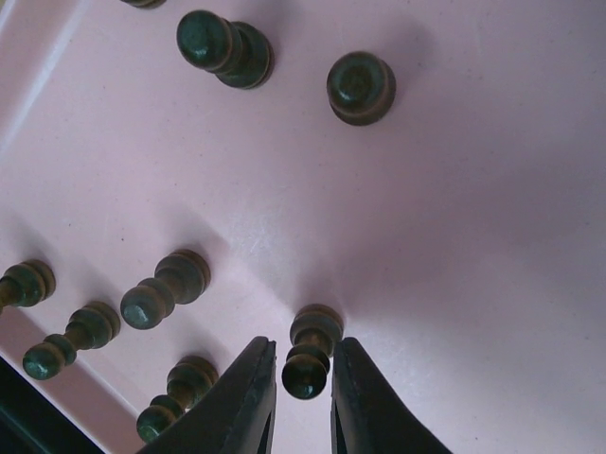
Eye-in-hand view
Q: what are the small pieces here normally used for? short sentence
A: They look like game pieces, normally used for playing a board game such as chess.
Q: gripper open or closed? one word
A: Open
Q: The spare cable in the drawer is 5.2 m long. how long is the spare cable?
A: 5.2 m
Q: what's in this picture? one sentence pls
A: Several small dark green pawn-like pieces stand on a pale pink surface, with two black gripper fingers on either side of one of them.
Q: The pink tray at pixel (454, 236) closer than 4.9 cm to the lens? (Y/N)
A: N
